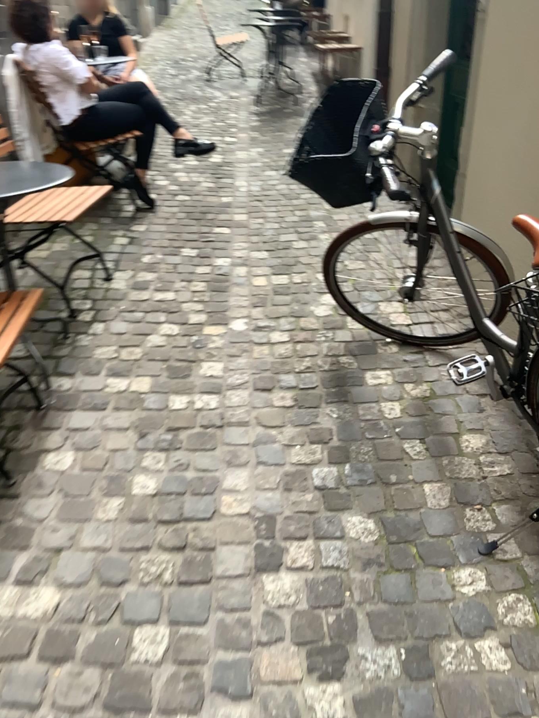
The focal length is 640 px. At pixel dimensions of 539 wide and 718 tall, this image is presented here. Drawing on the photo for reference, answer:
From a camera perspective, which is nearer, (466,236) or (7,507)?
(7,507)

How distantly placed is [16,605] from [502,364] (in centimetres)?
150

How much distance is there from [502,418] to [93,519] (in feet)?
4.60

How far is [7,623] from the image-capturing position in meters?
1.60

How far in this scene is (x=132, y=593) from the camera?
1.68 m

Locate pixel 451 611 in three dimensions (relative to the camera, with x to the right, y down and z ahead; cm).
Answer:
(46, 64, 163)

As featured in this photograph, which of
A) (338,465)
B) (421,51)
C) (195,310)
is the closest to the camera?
(338,465)

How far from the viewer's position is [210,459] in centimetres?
212

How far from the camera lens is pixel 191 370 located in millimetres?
2548

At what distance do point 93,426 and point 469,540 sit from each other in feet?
4.20

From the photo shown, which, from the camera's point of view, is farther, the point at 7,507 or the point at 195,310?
the point at 195,310

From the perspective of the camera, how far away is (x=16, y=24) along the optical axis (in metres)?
3.52

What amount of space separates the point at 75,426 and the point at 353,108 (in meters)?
1.43

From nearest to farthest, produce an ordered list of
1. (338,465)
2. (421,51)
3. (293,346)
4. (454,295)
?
(338,465)
(454,295)
(293,346)
(421,51)

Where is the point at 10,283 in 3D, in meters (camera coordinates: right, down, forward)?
(-0.87, -0.25, 2.14)

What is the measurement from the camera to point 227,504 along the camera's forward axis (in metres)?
1.96

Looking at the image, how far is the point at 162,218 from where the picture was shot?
3882 millimetres

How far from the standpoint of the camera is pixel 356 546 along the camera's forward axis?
1817 millimetres

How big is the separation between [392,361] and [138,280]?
136 centimetres

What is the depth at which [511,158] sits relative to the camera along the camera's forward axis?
2406 millimetres

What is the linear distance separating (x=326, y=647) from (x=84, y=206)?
2.10m

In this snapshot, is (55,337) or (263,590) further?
(55,337)

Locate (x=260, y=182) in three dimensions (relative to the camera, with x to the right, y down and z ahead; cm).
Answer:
(-6, -124, 445)
